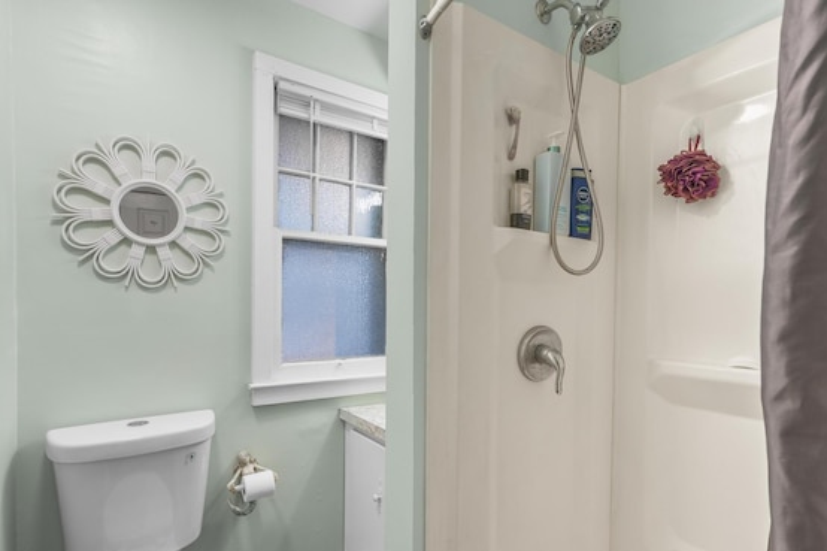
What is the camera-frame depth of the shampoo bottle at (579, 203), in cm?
108.4
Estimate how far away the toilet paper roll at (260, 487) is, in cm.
147.8
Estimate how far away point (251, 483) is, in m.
1.540
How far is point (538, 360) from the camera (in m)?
1.023
